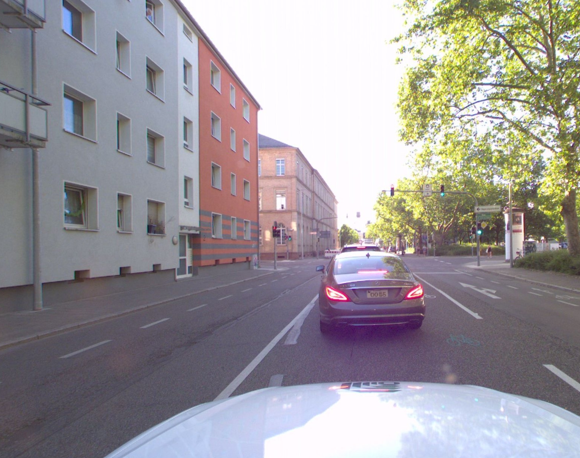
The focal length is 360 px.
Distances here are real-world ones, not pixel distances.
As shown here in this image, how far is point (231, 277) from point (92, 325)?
1125 centimetres

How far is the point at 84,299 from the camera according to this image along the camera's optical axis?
12455 millimetres

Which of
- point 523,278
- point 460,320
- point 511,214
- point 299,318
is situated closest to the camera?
point 460,320

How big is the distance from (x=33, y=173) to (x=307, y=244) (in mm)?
43717

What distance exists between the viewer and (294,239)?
1787 inches

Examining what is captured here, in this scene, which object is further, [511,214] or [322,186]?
[322,186]

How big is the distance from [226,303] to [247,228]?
1618cm

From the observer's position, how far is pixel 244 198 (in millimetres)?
26013

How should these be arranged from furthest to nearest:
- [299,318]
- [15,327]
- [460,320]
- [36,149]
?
[36,149], [15,327], [299,318], [460,320]

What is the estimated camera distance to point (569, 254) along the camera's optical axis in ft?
48.0

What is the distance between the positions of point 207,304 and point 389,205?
62134mm

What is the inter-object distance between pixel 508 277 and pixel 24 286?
18000 mm

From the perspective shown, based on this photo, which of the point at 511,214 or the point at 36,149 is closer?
the point at 36,149

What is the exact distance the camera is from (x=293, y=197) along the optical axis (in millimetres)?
45652

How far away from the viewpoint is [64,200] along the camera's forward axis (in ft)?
38.7

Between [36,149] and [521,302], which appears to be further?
[36,149]

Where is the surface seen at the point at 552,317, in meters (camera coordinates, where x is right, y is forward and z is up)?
(5.41, 6.55, -1.81)

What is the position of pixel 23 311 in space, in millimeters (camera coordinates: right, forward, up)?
(-6404, 10550, -2035)

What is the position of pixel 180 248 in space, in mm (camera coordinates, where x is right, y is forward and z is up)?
(-4767, 18052, -917)

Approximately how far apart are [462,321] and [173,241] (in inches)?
526

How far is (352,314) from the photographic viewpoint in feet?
18.1

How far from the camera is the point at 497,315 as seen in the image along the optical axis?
6995 millimetres

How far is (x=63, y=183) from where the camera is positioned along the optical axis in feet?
38.8
